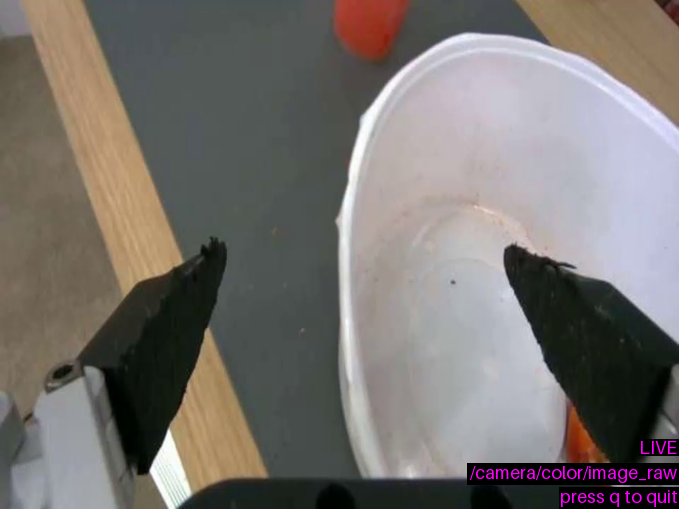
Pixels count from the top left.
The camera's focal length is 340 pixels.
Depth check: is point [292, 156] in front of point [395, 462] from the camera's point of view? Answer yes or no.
No
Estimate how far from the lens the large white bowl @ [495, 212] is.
Roughly 0.252 metres.
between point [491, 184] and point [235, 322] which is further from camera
Point [491, 184], I'd say.
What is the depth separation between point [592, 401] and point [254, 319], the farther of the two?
Close to 0.111 metres.
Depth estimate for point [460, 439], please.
Looks like 0.199 metres.
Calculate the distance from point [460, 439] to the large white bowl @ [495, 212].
Just about 0.125 metres.
